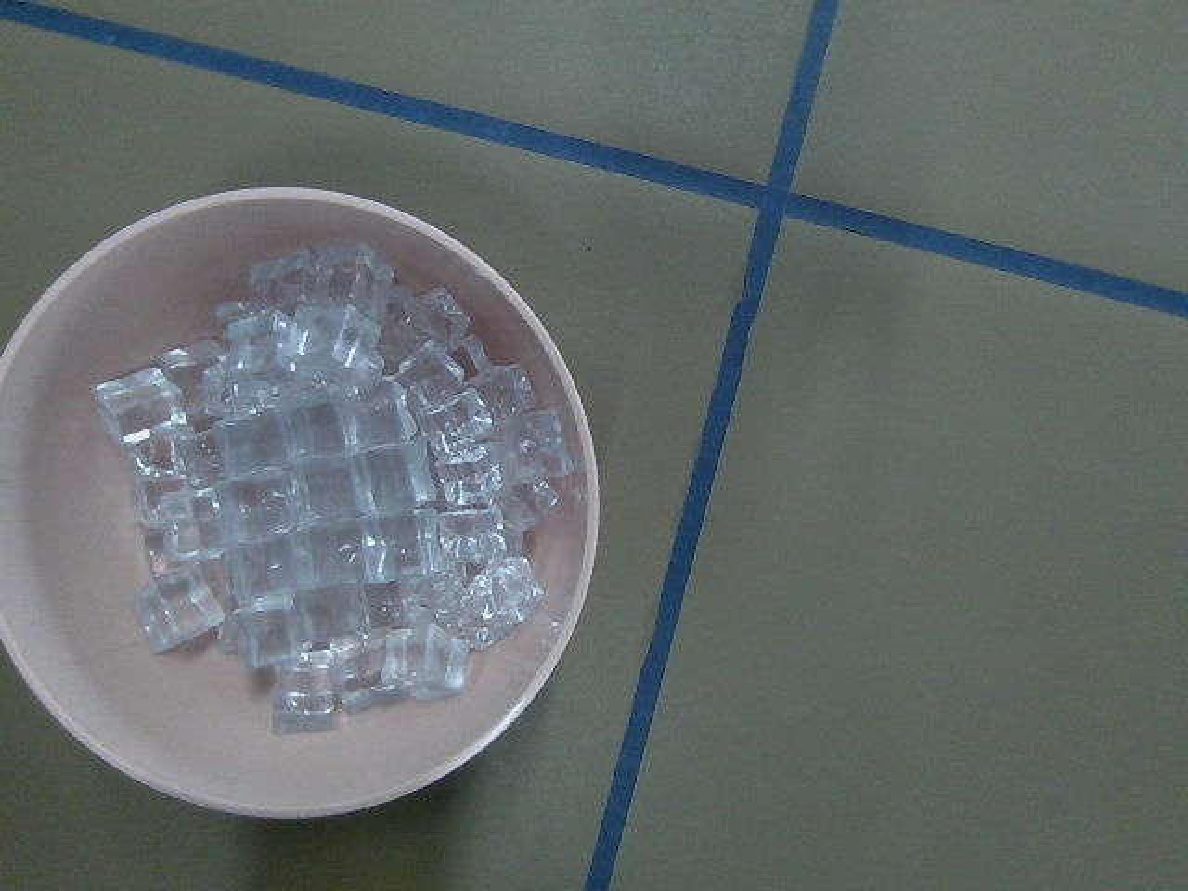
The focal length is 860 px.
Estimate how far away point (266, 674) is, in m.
0.329
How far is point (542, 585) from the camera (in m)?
0.317
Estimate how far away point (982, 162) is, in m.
0.363
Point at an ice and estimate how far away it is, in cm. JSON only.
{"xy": [142, 400], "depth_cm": 31.7}
